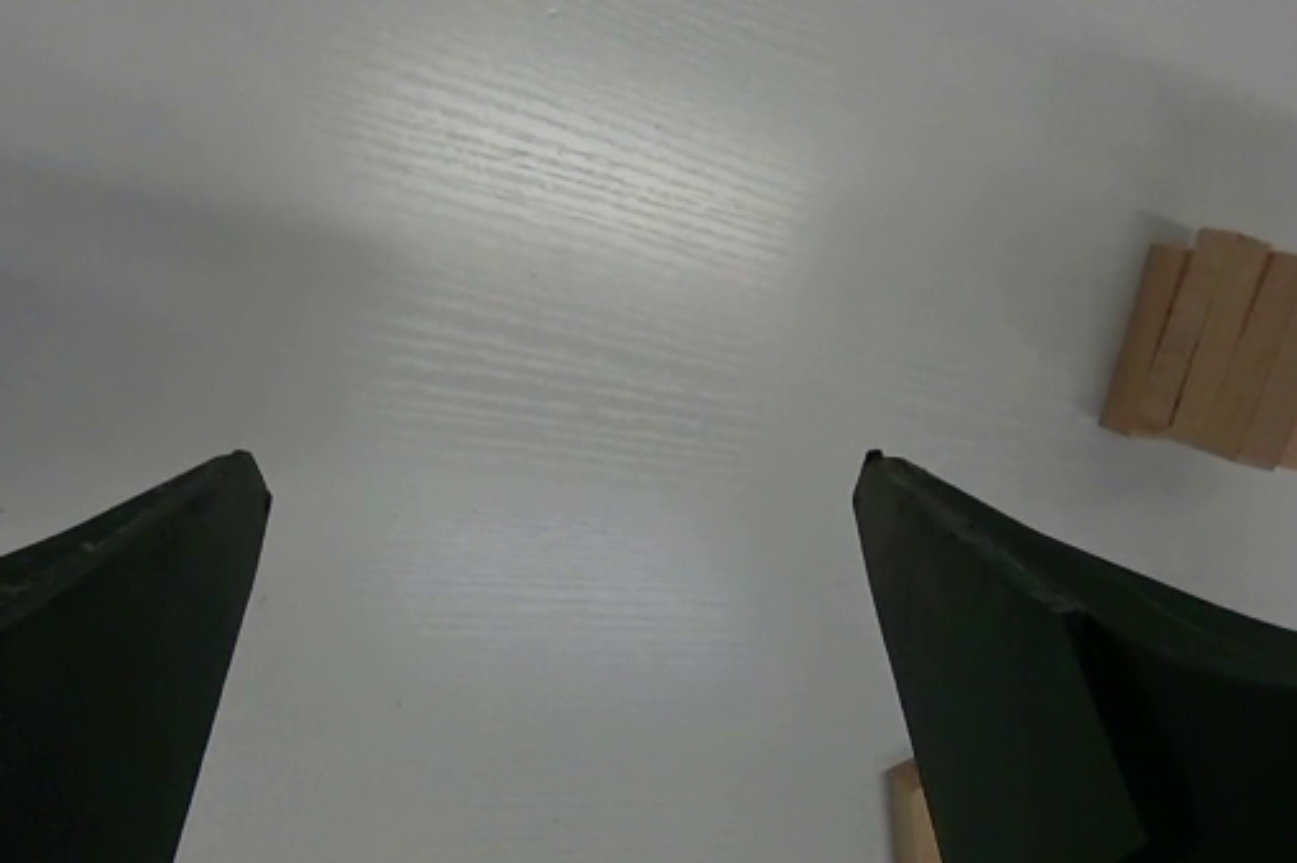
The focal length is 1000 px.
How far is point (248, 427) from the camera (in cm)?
26.5
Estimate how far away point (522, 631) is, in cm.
31.4
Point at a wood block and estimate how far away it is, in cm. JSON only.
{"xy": [1165, 261], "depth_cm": 37.6}
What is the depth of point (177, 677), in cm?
12.1
